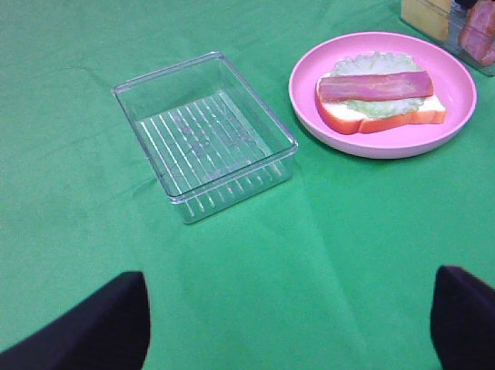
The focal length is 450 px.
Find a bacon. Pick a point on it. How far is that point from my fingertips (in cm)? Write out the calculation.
Where the fingertips would meet: pixel (288, 299), depth ≈ 12.1 cm
Bacon: pixel (402, 84), depth ≈ 51.2 cm
Ahead = object depth - fingertip depth = 51.2 - 12.1 = 39.1 cm
Right of the fingertips ≈ 13.0 cm
Down from the fingertips ≈ -14.3 cm
Straight-line distance = √(ahead² + right² + down²) = √(39.1² + 13.0² + (-14.3)²) = 43.6 cm
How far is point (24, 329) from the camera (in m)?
0.372
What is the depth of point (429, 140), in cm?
46.2
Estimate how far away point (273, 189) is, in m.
0.460
